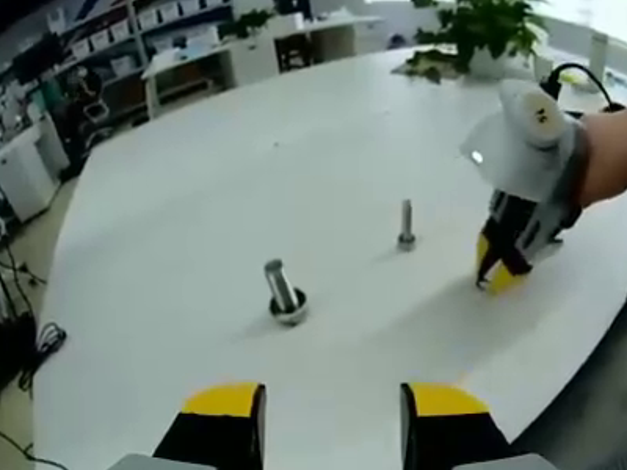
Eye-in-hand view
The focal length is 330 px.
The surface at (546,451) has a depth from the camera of 6.7 inches.
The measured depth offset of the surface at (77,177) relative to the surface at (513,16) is 93.6 inches.
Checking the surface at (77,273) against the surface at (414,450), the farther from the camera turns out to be the surface at (77,273).
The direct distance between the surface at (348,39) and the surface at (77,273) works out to 124.7 inches.
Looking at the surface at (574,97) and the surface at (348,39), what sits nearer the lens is the surface at (574,97).
